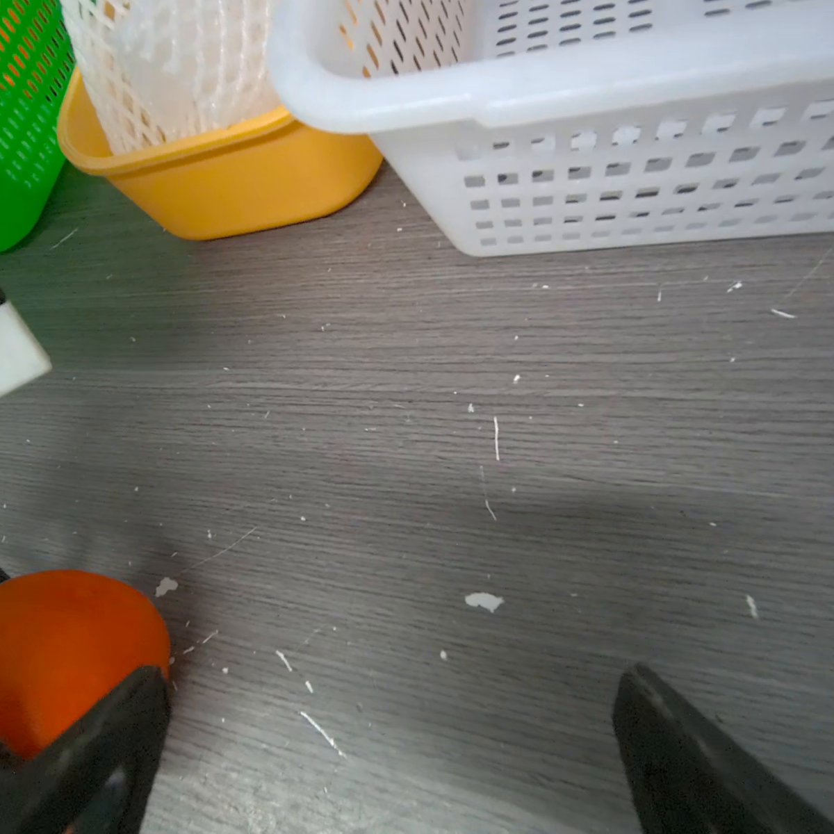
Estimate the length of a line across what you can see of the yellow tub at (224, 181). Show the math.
True size ≈ 14.5 cm
Opposite edges: (58, 142), (363, 191)
Size in the image = √((363 − 58)² + (191 − 142)²) = 309 px
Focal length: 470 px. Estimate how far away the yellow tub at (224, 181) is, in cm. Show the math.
Distance = focal length × true size ÷ size in the image = 470 × 14.5 ÷ 309 = 22.1 cm
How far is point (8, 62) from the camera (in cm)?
27.8
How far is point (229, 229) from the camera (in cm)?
24.8
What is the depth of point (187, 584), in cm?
20.1
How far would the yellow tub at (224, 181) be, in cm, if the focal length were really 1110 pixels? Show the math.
Distance = focal length × true size ÷ size in the image = 1110 × 14.5 ÷ 309 = 52.1 cm
